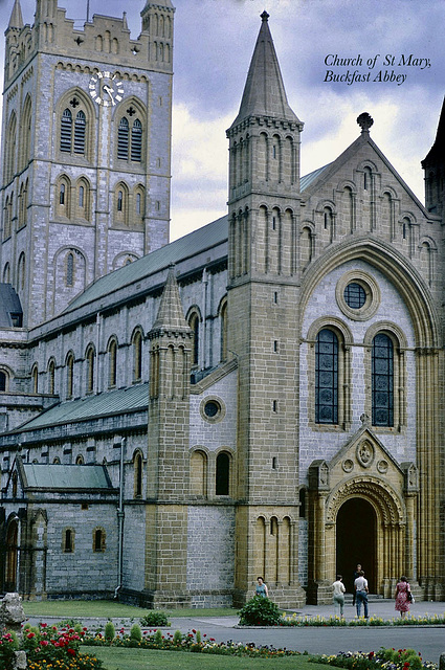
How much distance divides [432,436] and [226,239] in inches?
535

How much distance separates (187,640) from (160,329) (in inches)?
700

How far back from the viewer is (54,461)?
6150cm

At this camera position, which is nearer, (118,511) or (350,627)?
(350,627)

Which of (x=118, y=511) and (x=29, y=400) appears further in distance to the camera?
(x=29, y=400)

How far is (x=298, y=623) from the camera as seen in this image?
121 feet

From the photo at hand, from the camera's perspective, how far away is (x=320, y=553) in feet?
151

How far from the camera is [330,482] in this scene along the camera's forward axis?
46781 millimetres

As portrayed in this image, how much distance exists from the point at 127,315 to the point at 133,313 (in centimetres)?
88

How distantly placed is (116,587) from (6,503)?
6887 mm

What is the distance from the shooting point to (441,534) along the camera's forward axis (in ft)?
160

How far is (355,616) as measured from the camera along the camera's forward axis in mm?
41438

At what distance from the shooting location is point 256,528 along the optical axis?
1763 inches

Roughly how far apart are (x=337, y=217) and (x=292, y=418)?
966 cm

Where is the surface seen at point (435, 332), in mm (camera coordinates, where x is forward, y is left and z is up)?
(50500, -10086, 124)

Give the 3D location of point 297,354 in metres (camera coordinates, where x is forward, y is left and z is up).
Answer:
(46.69, -3.31, -0.85)

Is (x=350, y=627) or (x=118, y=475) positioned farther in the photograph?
(x=118, y=475)

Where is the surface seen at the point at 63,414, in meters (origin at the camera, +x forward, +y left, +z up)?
(67.19, 10.05, -4.99)

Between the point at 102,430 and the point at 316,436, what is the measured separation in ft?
40.1

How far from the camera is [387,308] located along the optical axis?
50.5 metres

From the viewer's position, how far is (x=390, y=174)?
50500mm

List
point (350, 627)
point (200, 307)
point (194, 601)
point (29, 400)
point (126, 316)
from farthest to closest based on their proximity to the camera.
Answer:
point (29, 400) → point (126, 316) → point (200, 307) → point (194, 601) → point (350, 627)

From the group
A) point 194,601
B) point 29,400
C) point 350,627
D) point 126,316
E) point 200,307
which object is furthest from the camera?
point 29,400
